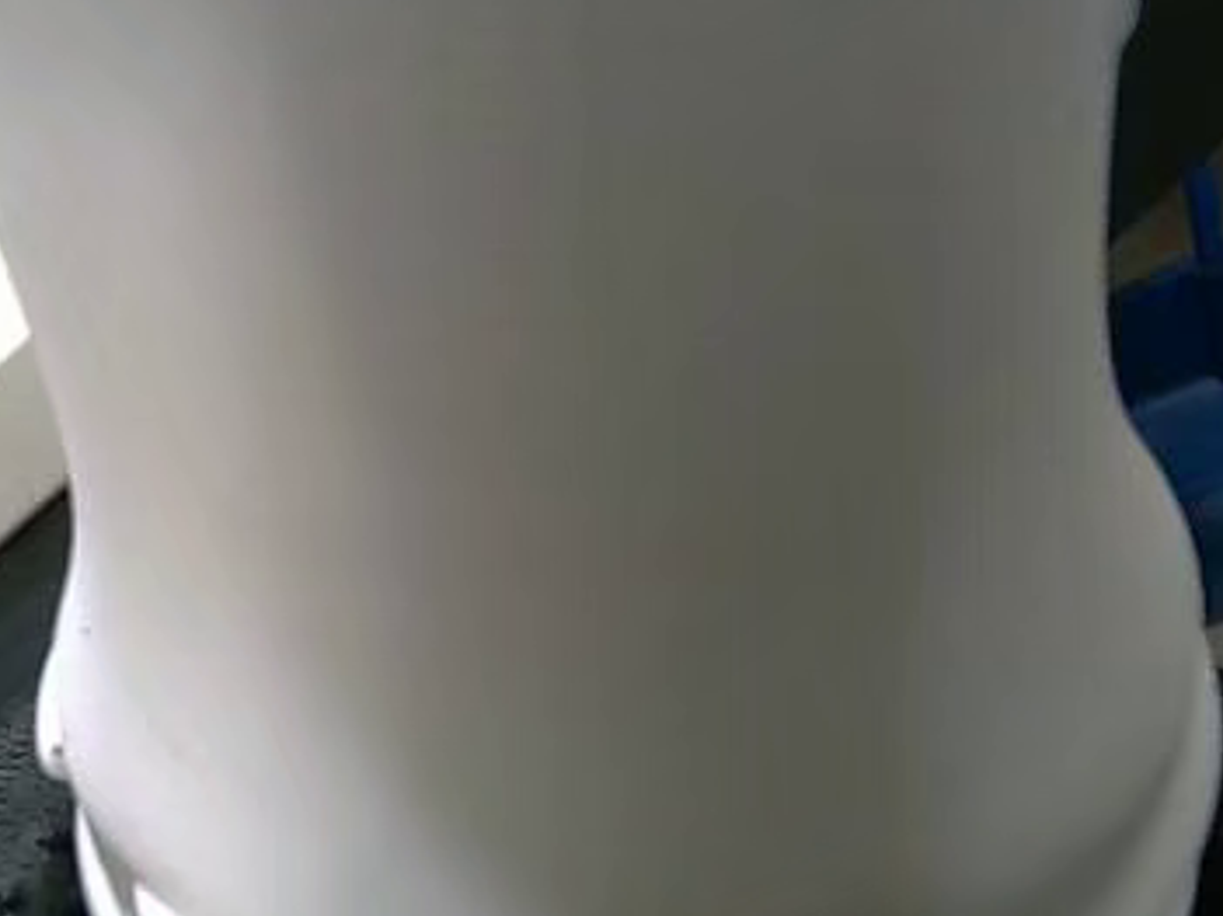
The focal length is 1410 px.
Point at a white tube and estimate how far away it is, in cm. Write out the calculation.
Pixel: (632, 719)
Endpoints: (80, 550), (1154, 473)
Size in the image = sqrt((1154 - 80)^2 + (550 - 473)^2) = 1077 px
Actual size: about 4.9 cm
Depth = focal length * actual size / size in the image = 1410 * 4.9 / 1077 = 6.4 cm
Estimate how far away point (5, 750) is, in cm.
7.4
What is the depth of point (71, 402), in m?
0.06
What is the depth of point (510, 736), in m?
0.06
